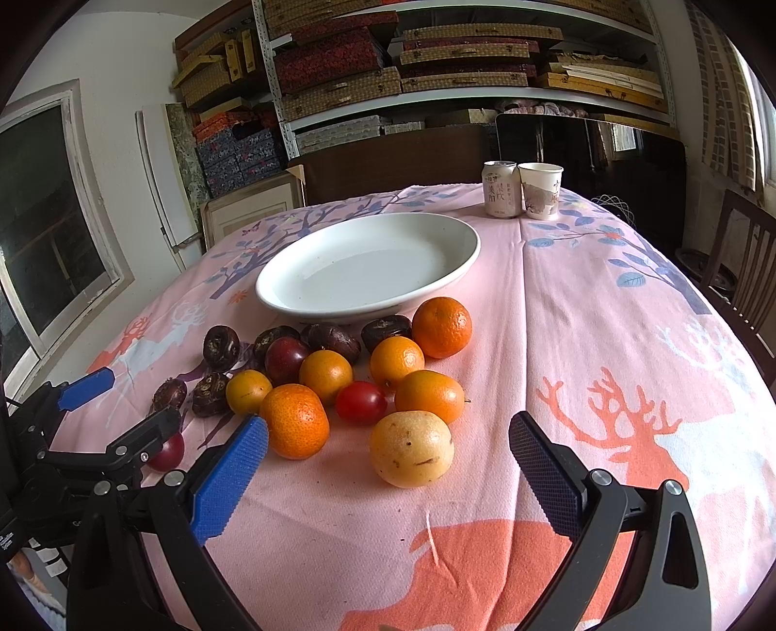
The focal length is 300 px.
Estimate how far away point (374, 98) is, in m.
0.96
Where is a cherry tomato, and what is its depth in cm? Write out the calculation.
Pixel: (359, 404)
Edge pixels: (335, 402), (387, 402)
Span in the image = 387 - 335 = 52 px
True span: about 3.2 cm
Distance from the camera = focal length * true span / span in the image = 300 * 3.2 / 52 = 18.5 cm
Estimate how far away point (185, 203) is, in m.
1.23
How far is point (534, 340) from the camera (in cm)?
21.2
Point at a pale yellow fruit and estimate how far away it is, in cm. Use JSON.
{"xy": [411, 445], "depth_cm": 13.0}
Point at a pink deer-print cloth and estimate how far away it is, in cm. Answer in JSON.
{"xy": [594, 336], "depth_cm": 19.8}
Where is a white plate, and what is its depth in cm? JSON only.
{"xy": [362, 268], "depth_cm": 35.9}
